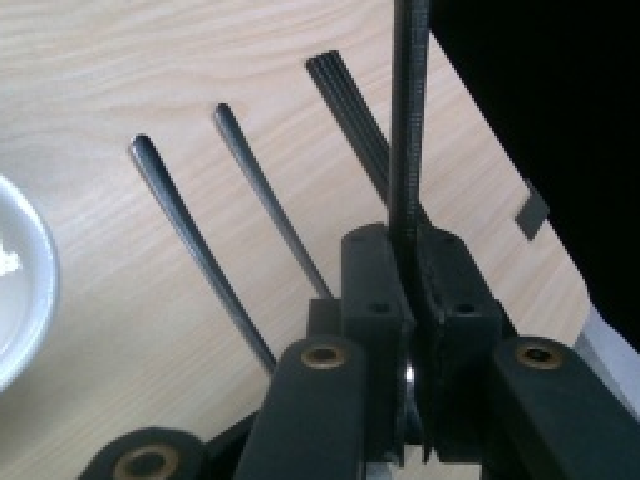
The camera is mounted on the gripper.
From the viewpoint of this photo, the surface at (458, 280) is 0.086 metres away.
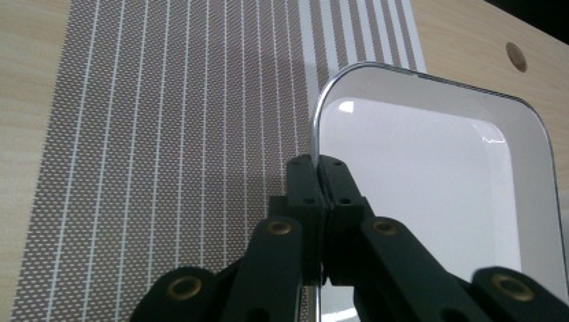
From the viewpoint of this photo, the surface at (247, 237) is 0.175 metres away.
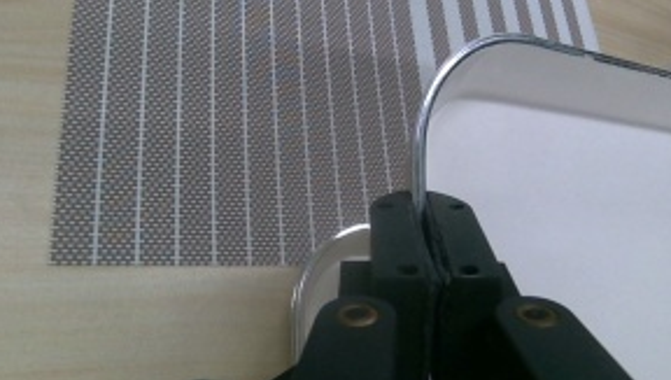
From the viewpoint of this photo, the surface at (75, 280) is 0.166 metres away.
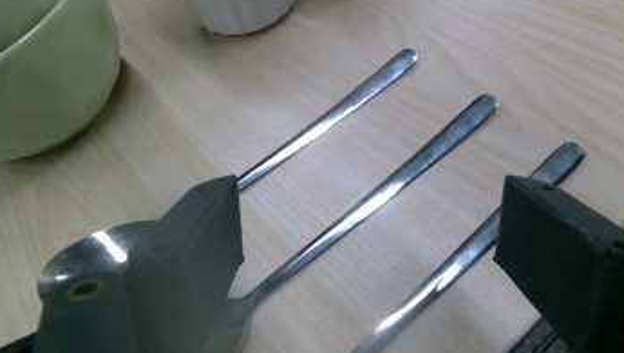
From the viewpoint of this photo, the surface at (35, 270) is 0.171 metres away.
